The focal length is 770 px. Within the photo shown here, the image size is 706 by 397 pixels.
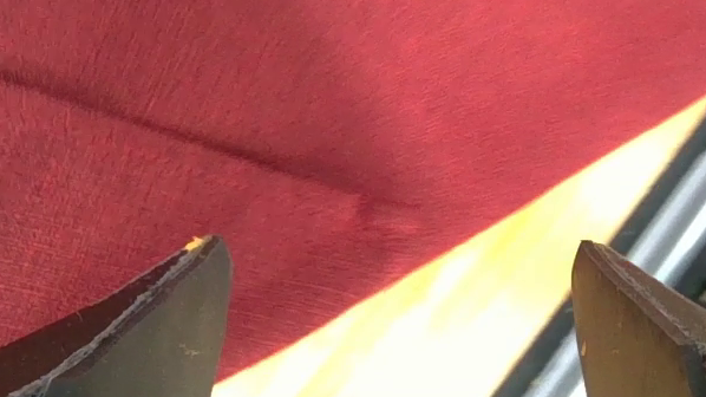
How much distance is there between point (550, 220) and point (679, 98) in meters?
0.071

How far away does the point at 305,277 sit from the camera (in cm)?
23.1

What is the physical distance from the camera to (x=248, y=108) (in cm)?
21.5

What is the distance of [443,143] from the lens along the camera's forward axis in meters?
0.252

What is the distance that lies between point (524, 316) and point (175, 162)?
0.499ft

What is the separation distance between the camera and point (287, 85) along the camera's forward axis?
0.220 metres

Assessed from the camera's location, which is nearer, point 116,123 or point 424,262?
point 116,123

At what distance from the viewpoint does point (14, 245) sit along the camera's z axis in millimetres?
190

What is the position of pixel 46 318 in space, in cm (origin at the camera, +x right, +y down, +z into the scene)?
(-7.6, 3.0, 19.7)

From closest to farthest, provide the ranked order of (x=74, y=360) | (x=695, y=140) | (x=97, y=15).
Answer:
(x=74, y=360) → (x=97, y=15) → (x=695, y=140)

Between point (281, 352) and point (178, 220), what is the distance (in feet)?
0.183

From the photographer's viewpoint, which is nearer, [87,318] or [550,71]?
[87,318]

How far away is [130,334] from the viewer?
98 mm

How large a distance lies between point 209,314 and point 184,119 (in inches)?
3.28

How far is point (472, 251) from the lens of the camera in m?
0.272

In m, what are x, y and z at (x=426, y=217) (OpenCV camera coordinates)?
(0.025, 0.006, 0.252)

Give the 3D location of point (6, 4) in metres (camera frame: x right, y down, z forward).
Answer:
(-0.079, -0.045, 0.179)

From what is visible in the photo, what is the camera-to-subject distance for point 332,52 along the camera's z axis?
0.740ft

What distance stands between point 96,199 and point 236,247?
0.041m

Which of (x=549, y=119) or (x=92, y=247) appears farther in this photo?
(x=549, y=119)

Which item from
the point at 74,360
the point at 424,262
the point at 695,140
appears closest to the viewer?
the point at 74,360

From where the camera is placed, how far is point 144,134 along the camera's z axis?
20.1 cm

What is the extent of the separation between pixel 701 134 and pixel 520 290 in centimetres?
12.2
